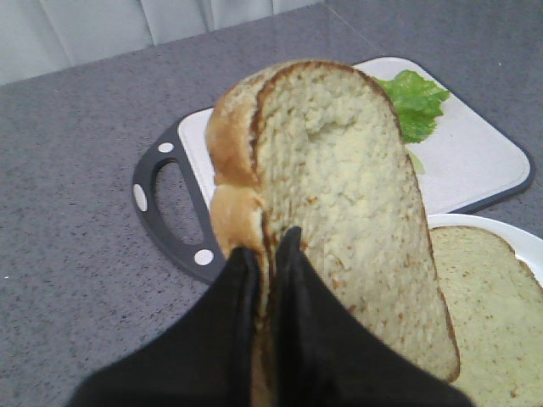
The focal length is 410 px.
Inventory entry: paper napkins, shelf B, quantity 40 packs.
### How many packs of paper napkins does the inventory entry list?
The entry lists 40 packs of paper napkins.

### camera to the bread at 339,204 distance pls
About 0.146 metres.

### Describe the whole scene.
A slice of bread is held up close to the camera above a dark speckled countertop. Behind it is a white cutting board with a dark edge and handle, with some green lettuce on it. Another slice of bread lies on a white plate at the lower right.

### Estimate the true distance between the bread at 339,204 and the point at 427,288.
The distance is about 0.062 metres.

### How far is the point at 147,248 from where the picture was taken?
Estimated at 0.370 metres.

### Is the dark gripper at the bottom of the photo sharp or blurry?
Blurry

